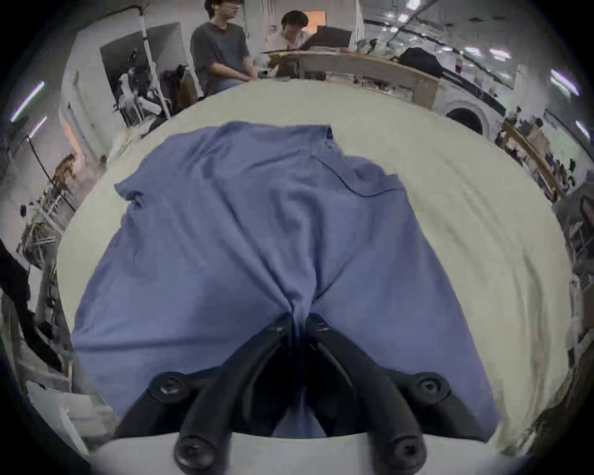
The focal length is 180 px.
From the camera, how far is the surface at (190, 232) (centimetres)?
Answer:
Approximately 13.7 centimeters.
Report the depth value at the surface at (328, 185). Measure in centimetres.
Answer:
About 15.4 centimeters.
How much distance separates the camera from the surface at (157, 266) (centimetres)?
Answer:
About 12.5 centimeters.
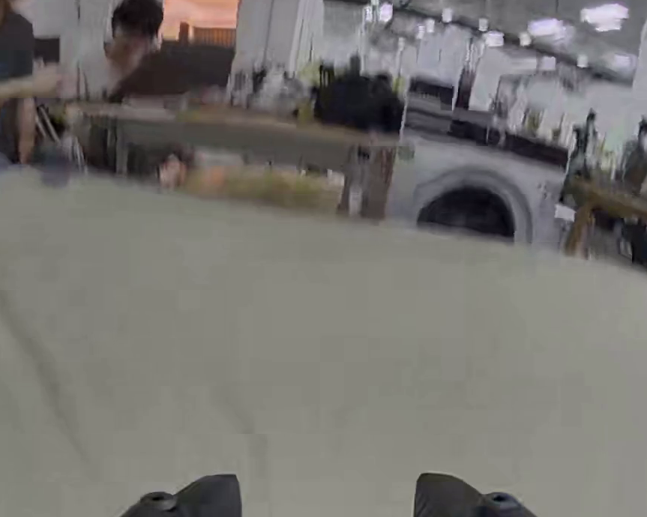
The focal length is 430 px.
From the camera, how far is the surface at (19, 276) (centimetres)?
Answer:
Approximately 45.8 centimeters.
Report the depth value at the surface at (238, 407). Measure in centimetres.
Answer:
About 34.3 centimeters.
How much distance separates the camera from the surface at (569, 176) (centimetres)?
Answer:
About 129.8 centimeters.
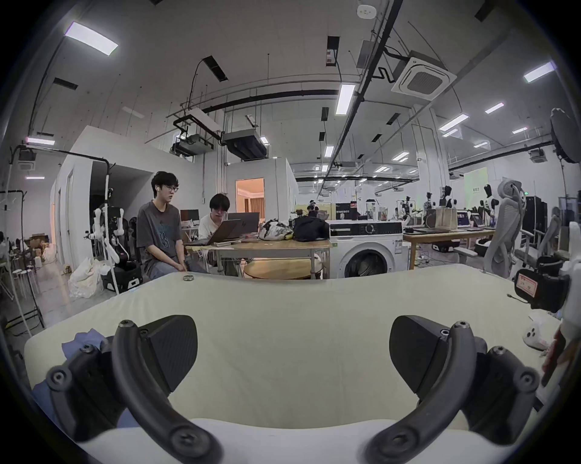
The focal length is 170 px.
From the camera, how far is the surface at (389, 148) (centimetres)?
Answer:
Approximately 657.0 centimeters.
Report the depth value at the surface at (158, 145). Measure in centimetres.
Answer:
About 416.5 centimeters.
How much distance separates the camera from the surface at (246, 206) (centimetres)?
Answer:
About 655.1 centimeters.
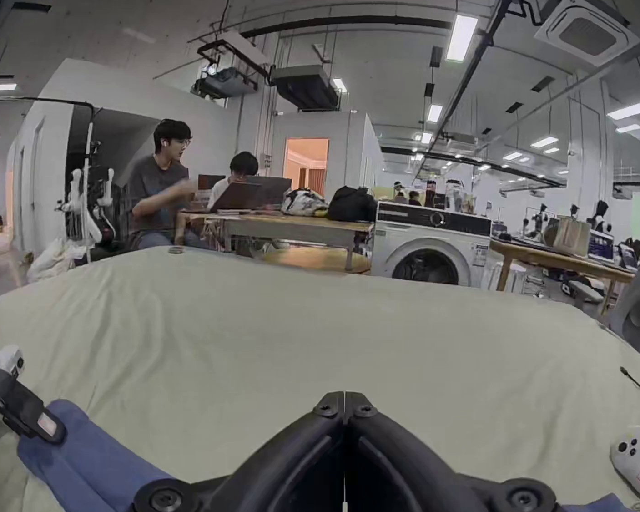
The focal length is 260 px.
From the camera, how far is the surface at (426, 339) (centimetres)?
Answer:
Approximately 47.6 centimeters.
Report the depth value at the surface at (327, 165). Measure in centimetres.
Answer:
About 607.0 centimeters.
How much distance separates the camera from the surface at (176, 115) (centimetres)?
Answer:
About 421.6 centimeters.
